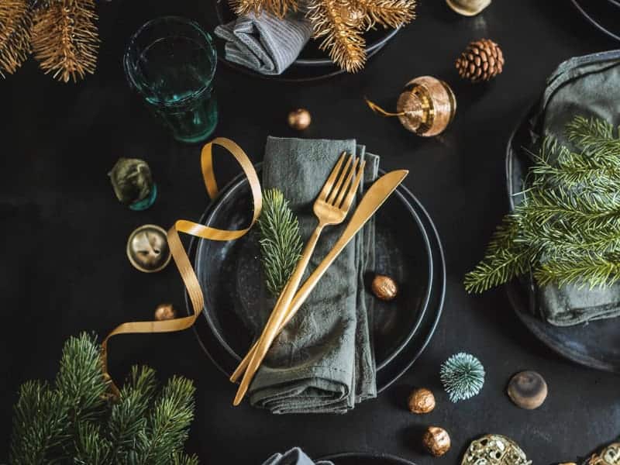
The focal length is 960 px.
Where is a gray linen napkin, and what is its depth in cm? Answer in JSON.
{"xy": [332, 307], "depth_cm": 78.7}
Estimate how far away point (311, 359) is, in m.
0.77
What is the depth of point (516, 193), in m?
0.83
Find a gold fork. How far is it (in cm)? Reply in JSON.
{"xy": [325, 217], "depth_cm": 80.1}
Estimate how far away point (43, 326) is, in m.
0.87
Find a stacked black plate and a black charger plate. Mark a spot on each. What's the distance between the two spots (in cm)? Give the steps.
Stacked black plate: at (393, 253), depth ≈ 84.6 cm
Black charger plate: at (406, 342), depth ≈ 80.2 cm
Difference across the image ≈ 7.4 cm
Depth difference = 84.6 - 80.2 = 4.4 cm
Distance = √(difference across the image² + depth difference²) = √(7.4² + 4.4²) = 8.6 cm
